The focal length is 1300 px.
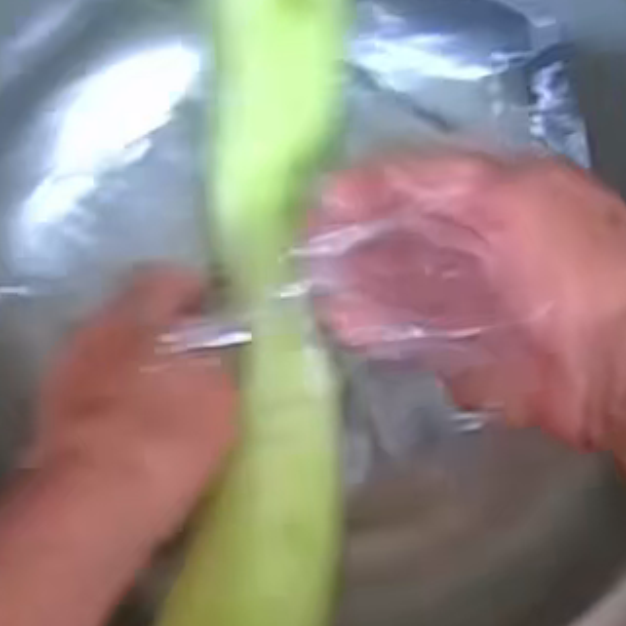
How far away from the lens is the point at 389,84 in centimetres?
51.4

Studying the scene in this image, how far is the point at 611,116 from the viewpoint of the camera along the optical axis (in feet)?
1.607

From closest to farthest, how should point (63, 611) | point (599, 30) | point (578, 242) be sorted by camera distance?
point (63, 611), point (578, 242), point (599, 30)

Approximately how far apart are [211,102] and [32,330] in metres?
0.108

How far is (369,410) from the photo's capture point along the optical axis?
1.545 ft

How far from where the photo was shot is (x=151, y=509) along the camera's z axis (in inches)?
14.78

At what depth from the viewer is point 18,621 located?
32.3 centimetres

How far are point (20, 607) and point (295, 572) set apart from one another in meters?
0.094

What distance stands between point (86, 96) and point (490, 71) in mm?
154

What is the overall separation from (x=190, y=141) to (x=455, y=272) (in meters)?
0.126

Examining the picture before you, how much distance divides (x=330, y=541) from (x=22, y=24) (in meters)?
0.221

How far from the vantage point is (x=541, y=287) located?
38.5cm

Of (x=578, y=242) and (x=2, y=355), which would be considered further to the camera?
(x=2, y=355)

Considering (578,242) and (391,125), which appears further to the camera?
(391,125)

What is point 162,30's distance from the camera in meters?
0.506

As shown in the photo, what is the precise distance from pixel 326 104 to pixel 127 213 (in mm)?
84

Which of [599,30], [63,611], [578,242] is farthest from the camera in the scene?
[599,30]

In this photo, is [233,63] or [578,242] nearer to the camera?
[578,242]

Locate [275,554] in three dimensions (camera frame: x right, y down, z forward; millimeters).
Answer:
(-11, 73, 387)

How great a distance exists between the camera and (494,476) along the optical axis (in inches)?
18.48

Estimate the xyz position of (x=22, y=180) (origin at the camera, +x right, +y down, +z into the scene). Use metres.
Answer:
(-0.109, -0.049, 0.491)

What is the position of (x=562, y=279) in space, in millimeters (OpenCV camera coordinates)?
(73, -9, 381)

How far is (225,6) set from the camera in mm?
487
